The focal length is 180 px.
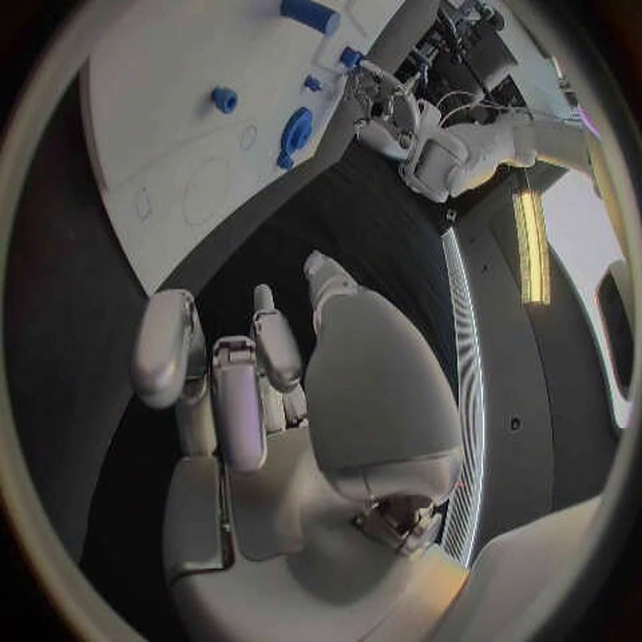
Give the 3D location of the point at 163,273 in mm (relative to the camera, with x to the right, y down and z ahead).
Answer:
(-157, -38, 143)

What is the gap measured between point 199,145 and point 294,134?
0.156m

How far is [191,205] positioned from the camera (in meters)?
0.132

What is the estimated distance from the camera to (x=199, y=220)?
6.17 inches

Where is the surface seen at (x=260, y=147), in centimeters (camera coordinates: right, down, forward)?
(-6.7, -16.4, 17.0)

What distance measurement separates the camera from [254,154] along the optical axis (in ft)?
0.560

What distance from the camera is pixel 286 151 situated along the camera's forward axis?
0.698 feet

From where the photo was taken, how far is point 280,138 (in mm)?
191

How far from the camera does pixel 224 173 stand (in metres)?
0.146

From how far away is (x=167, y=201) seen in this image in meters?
0.101

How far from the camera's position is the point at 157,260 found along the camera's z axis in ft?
0.405

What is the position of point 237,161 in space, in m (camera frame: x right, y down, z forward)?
(-0.084, -0.136, 0.153)

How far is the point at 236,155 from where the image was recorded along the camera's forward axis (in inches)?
5.69
